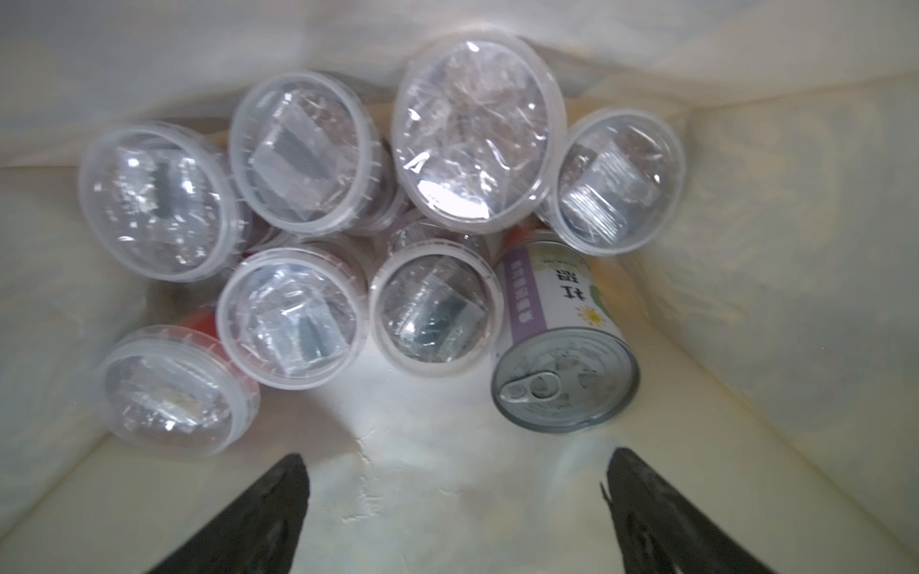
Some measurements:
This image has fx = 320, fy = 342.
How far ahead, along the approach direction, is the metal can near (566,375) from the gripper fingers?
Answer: 0.058 m.
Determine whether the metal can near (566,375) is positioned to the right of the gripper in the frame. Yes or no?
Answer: Yes.
